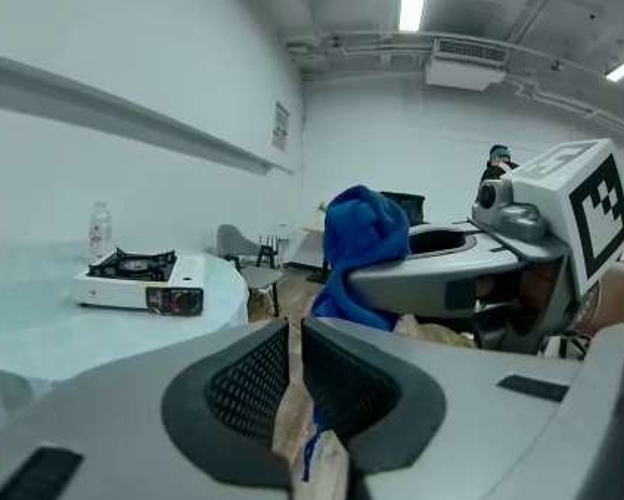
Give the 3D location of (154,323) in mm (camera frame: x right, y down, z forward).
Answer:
(-351, 181, 436)

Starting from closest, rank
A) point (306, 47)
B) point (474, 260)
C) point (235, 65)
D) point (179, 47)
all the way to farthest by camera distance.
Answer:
point (474, 260), point (179, 47), point (235, 65), point (306, 47)

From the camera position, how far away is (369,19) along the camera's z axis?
167.5cm

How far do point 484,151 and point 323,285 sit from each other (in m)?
2.879

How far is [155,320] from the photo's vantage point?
0.448 m

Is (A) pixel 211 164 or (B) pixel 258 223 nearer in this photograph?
(A) pixel 211 164

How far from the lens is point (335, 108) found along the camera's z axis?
2.870 meters

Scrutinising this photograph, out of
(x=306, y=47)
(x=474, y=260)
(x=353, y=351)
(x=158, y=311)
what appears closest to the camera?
(x=353, y=351)

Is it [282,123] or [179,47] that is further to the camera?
[282,123]

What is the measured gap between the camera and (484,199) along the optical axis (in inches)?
5.98

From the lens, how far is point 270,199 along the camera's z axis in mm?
2801

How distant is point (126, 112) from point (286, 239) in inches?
100.00

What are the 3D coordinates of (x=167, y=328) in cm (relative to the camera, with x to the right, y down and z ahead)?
(-31.6, 18.6, 43.8)

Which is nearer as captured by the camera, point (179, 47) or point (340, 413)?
point (340, 413)

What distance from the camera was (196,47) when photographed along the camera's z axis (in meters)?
0.980

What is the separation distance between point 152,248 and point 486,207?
1241mm

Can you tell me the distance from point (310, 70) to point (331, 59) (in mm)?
364

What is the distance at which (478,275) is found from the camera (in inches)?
4.32

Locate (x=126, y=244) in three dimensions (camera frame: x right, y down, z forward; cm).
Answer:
(-94.5, 0.3, 92.7)

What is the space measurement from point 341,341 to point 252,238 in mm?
2549

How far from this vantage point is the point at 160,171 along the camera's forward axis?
46.23 inches

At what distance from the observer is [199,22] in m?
0.907

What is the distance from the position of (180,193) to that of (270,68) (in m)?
1.747
